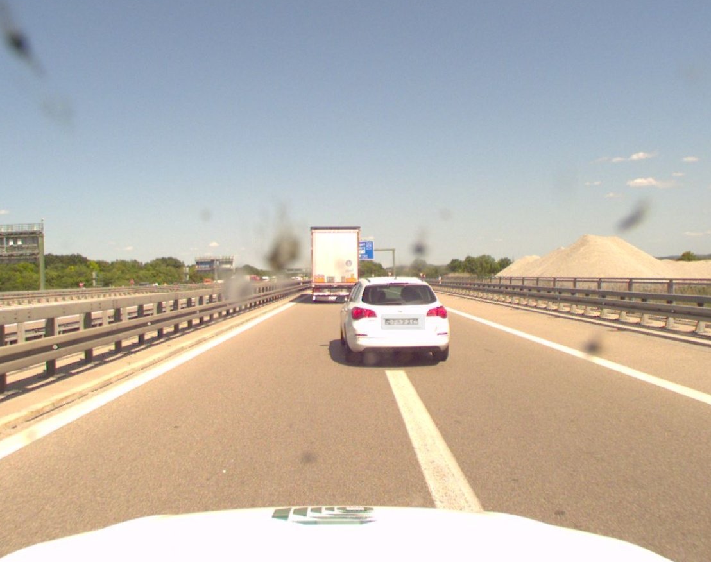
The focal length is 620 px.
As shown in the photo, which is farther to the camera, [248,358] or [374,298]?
[248,358]

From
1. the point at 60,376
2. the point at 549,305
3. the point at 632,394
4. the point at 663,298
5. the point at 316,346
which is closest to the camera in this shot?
the point at 632,394

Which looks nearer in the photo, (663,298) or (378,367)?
(378,367)

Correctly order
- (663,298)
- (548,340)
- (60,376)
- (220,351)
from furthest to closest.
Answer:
(663,298) → (548,340) → (220,351) → (60,376)

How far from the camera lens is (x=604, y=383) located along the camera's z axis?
8.70m

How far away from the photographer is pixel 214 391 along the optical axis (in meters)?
8.17

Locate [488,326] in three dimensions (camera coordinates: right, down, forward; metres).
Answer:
(3.71, 1.27, 18.04)

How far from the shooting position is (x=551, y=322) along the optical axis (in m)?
19.2

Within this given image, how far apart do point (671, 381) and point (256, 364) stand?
20.7ft

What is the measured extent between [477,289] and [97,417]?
3224 cm

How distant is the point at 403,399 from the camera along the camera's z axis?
7.70 metres

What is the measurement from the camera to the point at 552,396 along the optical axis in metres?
7.77

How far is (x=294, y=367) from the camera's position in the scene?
10.3m

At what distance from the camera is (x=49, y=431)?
608 cm

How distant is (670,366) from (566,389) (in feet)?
9.63

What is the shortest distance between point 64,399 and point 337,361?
472cm

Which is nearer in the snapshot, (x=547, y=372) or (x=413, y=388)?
(x=413, y=388)

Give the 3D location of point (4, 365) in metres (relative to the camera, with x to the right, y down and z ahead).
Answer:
(-4.12, 0.97, 7.02)

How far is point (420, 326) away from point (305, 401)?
2.67 metres

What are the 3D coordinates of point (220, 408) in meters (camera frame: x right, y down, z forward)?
(-1.58, 1.45, 7.11)

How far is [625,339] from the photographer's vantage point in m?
14.1

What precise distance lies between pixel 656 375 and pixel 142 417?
7149 millimetres

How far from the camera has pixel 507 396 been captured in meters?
7.82
